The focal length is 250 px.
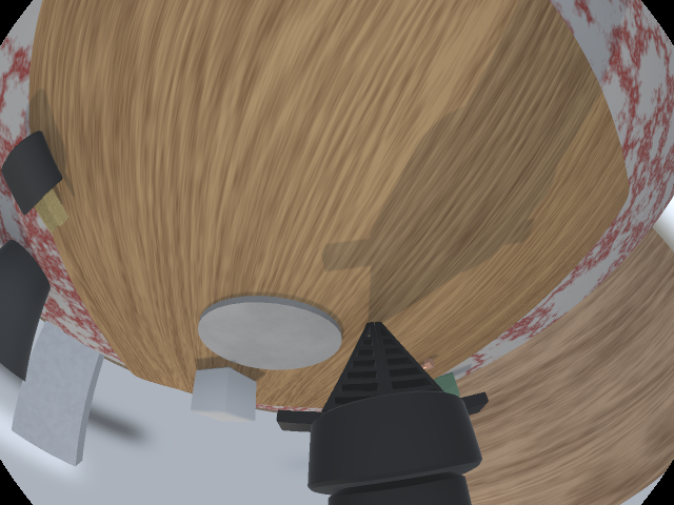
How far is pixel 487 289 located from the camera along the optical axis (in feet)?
0.446

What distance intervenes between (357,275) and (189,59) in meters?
0.105

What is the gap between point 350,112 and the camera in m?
0.063

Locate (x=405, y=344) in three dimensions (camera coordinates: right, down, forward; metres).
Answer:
(0.052, 0.069, 0.171)

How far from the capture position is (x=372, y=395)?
3.72 inches

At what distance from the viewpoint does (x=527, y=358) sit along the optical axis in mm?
373

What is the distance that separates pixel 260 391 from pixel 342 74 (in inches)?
10.80

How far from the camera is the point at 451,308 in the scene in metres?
0.144

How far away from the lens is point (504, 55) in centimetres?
4.9

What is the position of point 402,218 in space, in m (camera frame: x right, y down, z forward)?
(0.025, -0.013, 0.092)

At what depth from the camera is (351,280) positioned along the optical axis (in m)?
0.113

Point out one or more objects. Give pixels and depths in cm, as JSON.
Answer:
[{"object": "bolt", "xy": [428, 364], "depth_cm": 19.7}, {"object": "cube", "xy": [224, 395], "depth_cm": 15.4}, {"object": "coaster", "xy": [269, 332], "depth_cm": 13.1}]

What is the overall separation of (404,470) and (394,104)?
0.104 meters

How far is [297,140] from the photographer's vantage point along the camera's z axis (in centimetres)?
6.8
